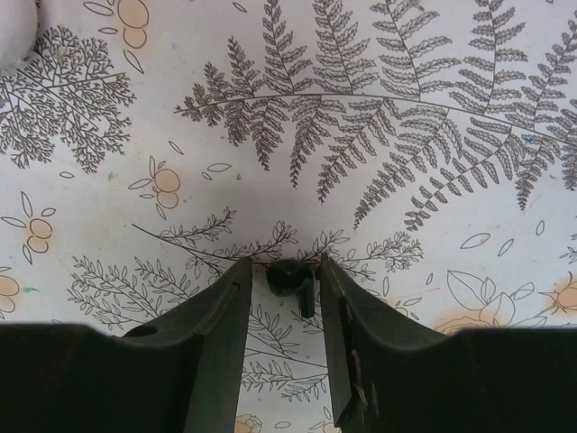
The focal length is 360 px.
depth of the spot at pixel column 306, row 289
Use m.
0.153 m
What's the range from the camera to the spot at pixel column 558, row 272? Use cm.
15.1 cm
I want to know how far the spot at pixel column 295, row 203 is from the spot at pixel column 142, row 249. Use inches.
2.7 in
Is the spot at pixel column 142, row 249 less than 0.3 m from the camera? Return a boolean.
true
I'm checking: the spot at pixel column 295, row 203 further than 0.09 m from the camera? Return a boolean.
true
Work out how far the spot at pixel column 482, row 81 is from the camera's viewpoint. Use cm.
12.6 cm
